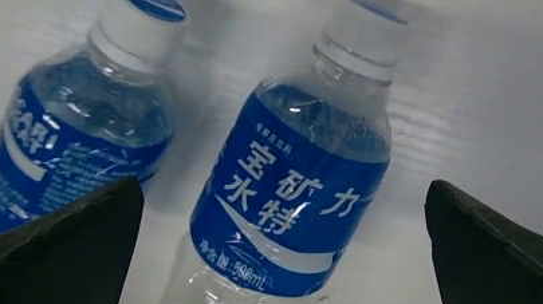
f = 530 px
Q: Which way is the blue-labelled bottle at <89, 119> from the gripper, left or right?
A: left
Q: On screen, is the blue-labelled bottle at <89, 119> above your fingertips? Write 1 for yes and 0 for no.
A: 1
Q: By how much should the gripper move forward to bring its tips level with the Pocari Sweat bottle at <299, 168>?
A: 0.026 m
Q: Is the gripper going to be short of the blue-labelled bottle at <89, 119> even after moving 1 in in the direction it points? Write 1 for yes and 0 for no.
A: 1
